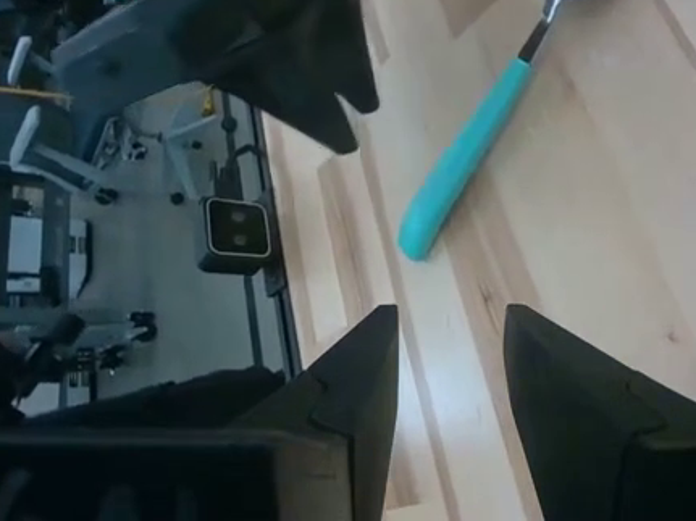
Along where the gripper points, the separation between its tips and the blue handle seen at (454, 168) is 14.6 centimetres.
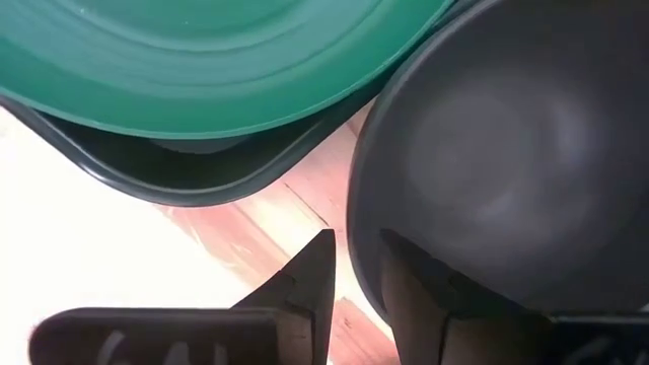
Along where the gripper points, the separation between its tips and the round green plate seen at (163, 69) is 6.1 centimetres.
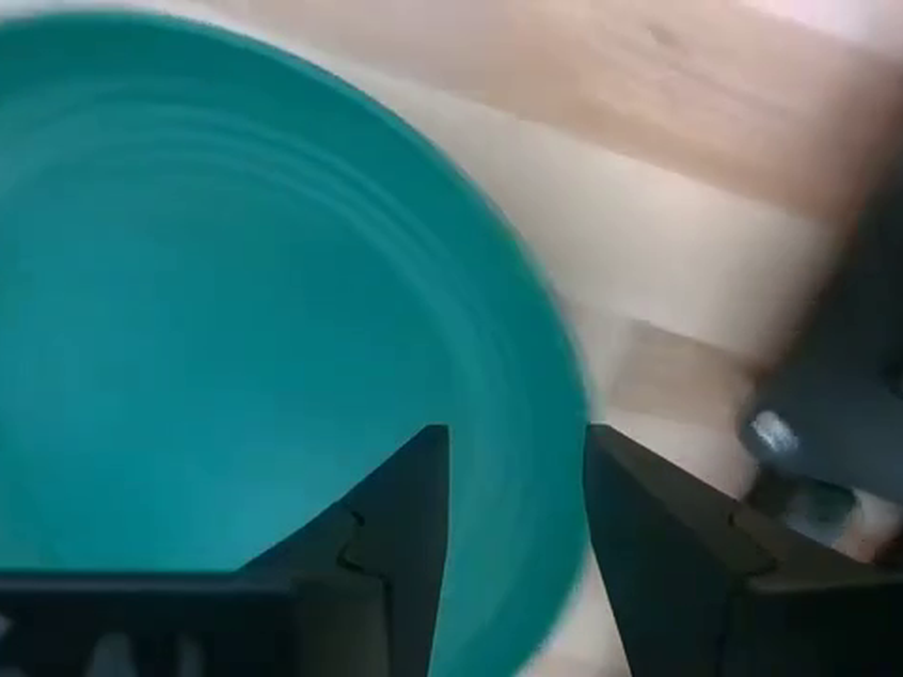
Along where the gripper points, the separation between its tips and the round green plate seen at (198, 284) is 8.3 centimetres.
